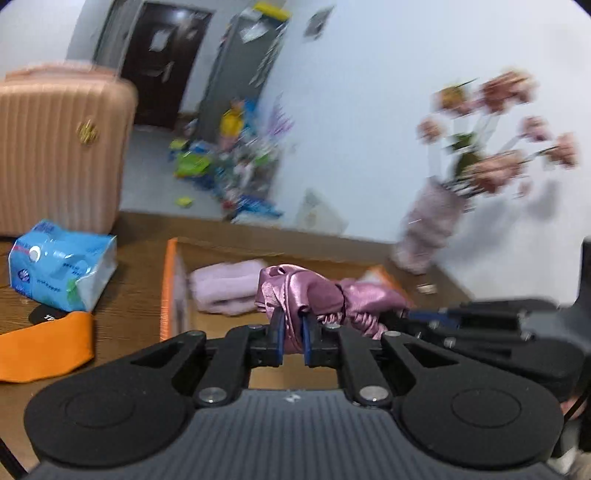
> Is the spot at pixel [358, 128] in excess of 79 centimeters from the lens?
yep
> Camera distance of the spot at pixel [172, 374], in centimeters?
7 centimeters
> camera to the spot at pixel [266, 376] distance pls
Answer in centimeters.
28 centimeters
> If I'm looking through this camera, how far away is the spot at pixel [288, 91], in centimeters?
198 centimeters
> Which has more distance from the camera: the spot at pixel [221, 76] or the spot at pixel [164, 88]?
the spot at pixel [164, 88]
> please estimate depth for the spot at pixel [245, 153]
Answer in centimeters.
195 centimeters
> I'm wondering how far the spot at pixel [221, 76] is from the spot at pixel [288, 91]. Answer in centimeters.
88 centimeters
